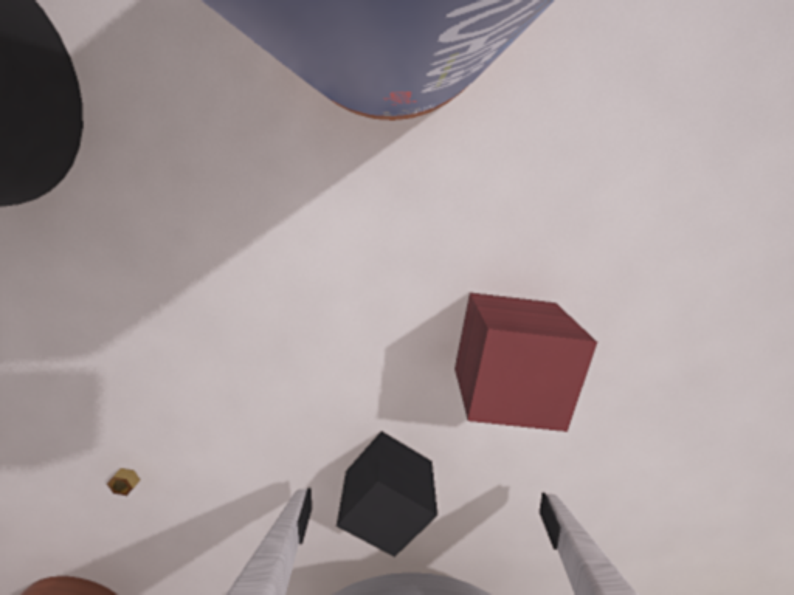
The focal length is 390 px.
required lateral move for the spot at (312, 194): Left.
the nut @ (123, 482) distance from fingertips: 12.8 centimetres.
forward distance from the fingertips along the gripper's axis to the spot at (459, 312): 1.0 centimetres.
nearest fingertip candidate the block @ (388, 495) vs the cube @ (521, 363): The block.
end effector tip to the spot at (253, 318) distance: 9.5 centimetres.
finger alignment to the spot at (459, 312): Right by 1.1 centimetres, up by 7.4 centimetres.
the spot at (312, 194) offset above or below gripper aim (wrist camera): Up by 11.4 centimetres.
